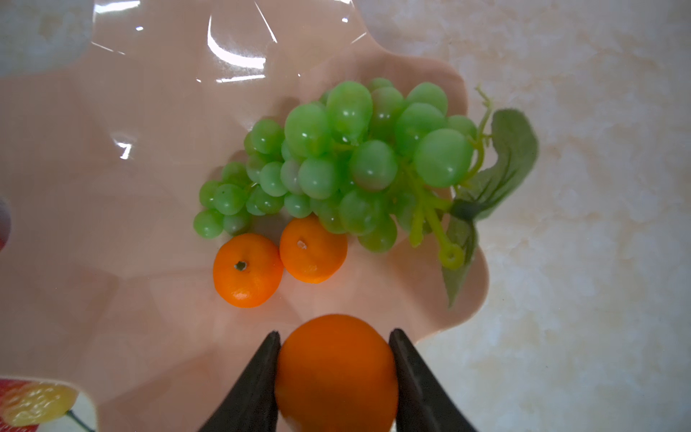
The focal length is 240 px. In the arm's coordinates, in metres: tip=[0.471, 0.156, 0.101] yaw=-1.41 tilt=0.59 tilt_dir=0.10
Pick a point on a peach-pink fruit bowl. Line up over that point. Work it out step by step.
Peach-pink fruit bowl: pixel (112, 187)
Spot straight below the gripper: (339, 347)
Offset right in the picture ≈ -0.142 m
Offset up in the picture ≈ 0.070 m
Picture right, in the arm's axes = (cos(yaw), sin(yaw)) = (cos(-1.41), sin(-1.41)) = (0.160, -0.987)
Picture up, in the arm's axes = (-sin(yaw), cos(yaw)) = (0.987, 0.160)
Move = offset right × picture right + offset up × picture up = -0.142 × (0.160, -0.987) + 0.070 × (0.987, 0.160) = (0.046, 0.151) m
Target = tip + move = (0.471, 0.156) + (0.046, 0.151) = (0.517, 0.307) m
Distance to move = √(0.046² + 0.151²) = 0.158 m
Lined up already (within 0.02 m)? 0.158 ≥ 0.02, so no
